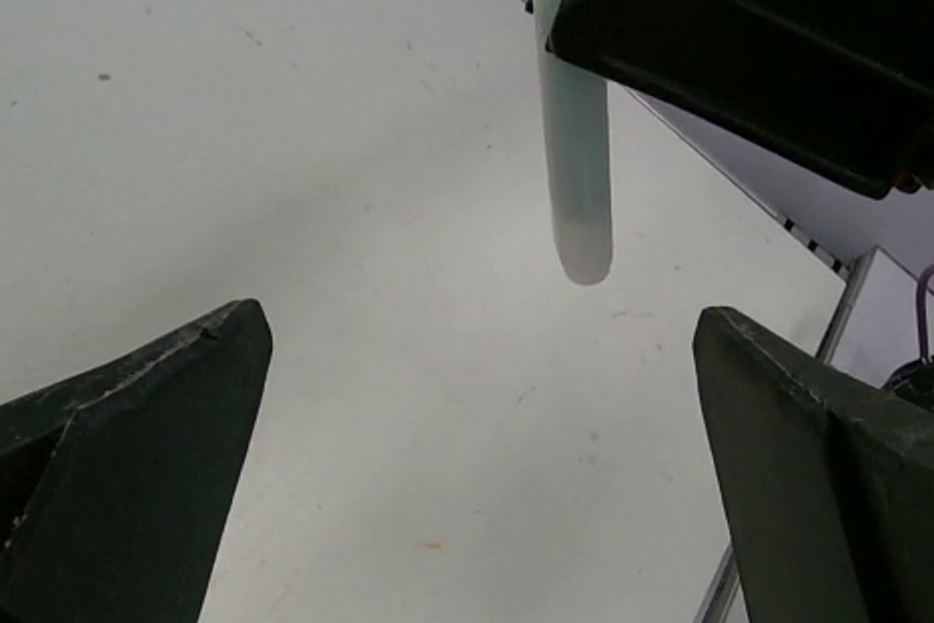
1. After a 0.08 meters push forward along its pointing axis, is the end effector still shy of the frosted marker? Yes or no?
No
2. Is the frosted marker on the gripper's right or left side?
right
